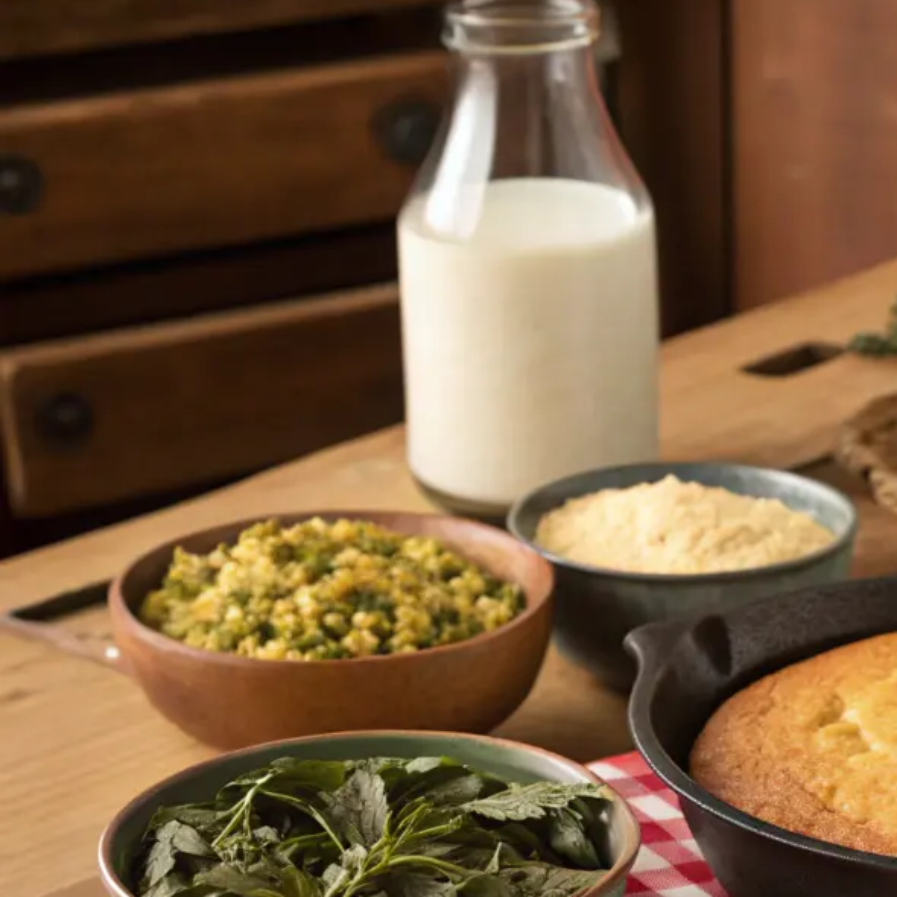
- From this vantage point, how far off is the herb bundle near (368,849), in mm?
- ~1007 millimetres
